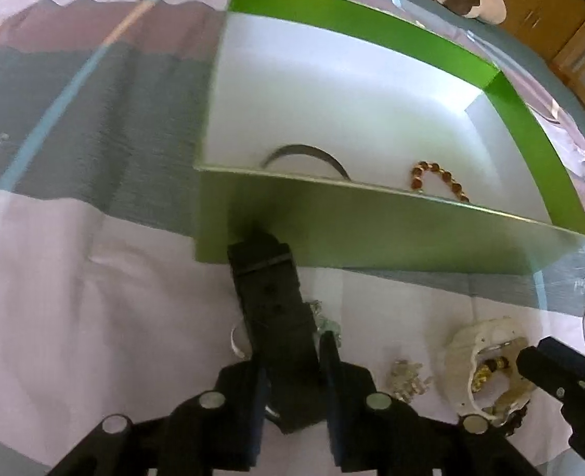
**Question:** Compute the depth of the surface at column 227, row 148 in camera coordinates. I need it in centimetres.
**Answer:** 18.5

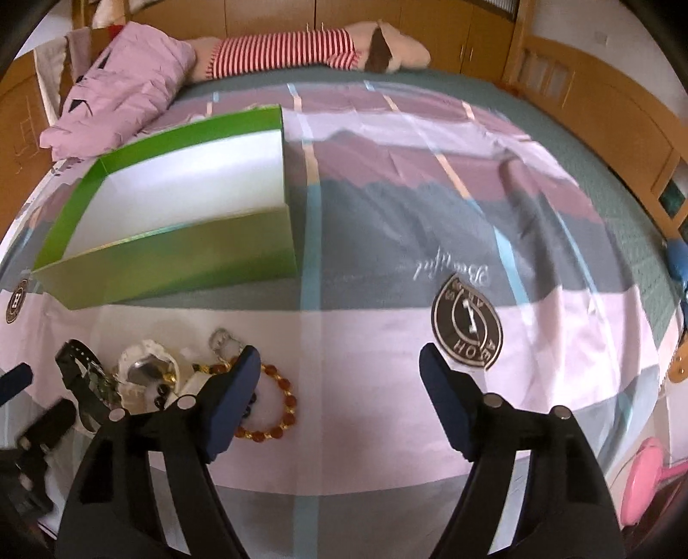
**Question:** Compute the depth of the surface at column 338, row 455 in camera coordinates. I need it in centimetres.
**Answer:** 13.6

